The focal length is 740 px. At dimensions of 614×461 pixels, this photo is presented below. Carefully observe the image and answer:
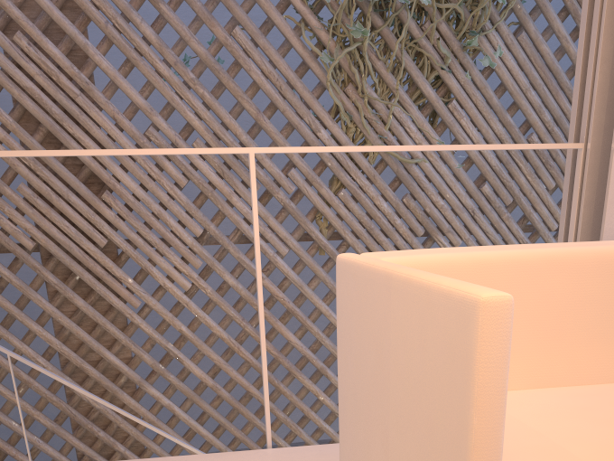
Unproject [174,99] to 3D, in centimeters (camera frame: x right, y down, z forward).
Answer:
(-41, -36, 271)

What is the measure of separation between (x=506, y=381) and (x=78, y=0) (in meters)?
2.35

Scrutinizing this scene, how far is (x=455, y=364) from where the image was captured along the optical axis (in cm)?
57

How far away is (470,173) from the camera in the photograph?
4438 mm

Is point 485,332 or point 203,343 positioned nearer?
point 485,332

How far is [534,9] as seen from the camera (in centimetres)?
311

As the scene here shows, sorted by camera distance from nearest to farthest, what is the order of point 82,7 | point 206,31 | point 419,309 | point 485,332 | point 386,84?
point 485,332, point 419,309, point 82,7, point 386,84, point 206,31

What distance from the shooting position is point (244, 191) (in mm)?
2769

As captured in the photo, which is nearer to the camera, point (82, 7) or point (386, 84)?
point (82, 7)

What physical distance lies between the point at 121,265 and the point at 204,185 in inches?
14.9

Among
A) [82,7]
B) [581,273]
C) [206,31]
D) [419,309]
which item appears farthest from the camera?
[206,31]

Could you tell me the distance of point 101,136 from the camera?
104 inches

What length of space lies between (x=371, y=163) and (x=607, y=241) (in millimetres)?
1906

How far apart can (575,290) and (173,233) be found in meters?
1.99

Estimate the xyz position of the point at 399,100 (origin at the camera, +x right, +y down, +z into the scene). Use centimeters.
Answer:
(31, -40, 293)

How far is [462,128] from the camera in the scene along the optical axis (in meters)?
3.00

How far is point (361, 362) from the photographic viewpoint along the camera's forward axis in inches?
34.3

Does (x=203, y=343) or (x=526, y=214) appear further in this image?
(x=526, y=214)

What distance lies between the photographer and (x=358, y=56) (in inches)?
112

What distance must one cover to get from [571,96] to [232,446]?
1.75m

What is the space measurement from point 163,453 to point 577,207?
1800 mm

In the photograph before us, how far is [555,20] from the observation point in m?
3.06

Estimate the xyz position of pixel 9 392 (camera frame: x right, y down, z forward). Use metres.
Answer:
(-1.01, 0.51, 2.56)
